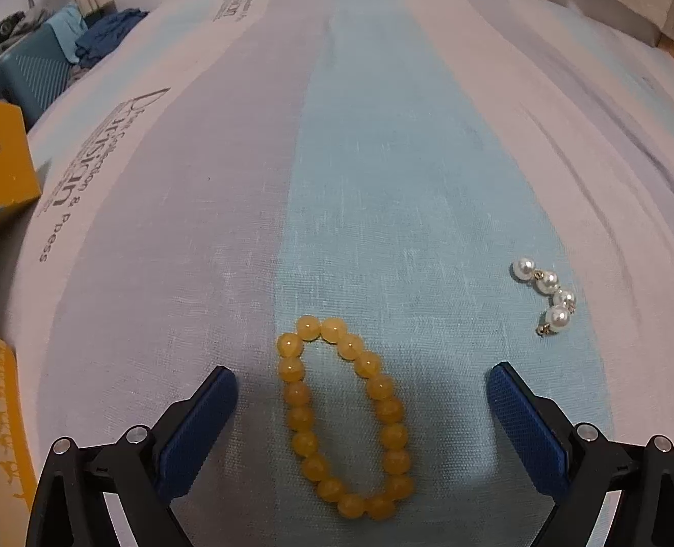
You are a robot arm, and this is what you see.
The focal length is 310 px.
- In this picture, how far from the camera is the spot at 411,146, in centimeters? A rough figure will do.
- About 18 cm
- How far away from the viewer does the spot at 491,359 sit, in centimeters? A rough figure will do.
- About 11 cm
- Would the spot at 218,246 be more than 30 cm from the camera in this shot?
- No
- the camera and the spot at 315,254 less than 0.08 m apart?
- No
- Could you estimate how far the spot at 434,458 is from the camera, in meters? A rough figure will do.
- About 0.09 m
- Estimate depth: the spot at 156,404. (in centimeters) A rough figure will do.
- About 11 cm
